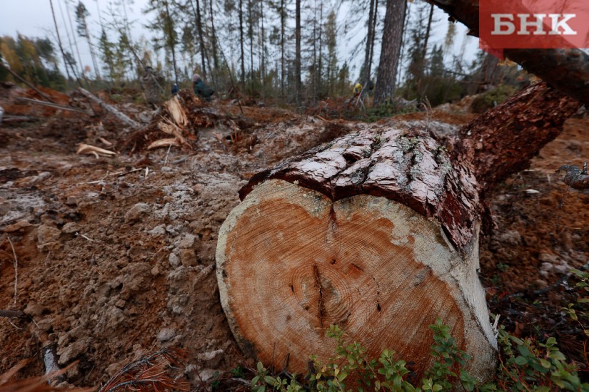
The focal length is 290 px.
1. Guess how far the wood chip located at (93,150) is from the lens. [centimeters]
About 192.2 centimetres
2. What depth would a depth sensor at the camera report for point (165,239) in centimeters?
About 113.3 centimetres
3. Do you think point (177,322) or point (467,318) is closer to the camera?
Point (467,318)
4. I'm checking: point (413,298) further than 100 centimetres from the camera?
No
